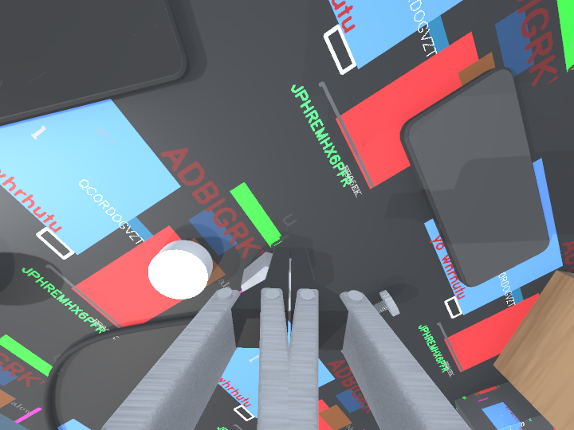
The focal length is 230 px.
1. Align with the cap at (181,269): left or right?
Left, that's it.
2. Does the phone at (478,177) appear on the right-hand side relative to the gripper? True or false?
true
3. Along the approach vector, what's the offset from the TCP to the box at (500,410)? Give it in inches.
Around 1.6in forward.
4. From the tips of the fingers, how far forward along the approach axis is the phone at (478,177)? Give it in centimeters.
6.5cm ahead.
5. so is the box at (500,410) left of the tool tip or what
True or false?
false
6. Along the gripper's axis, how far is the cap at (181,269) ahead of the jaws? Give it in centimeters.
Close to 3.4cm.
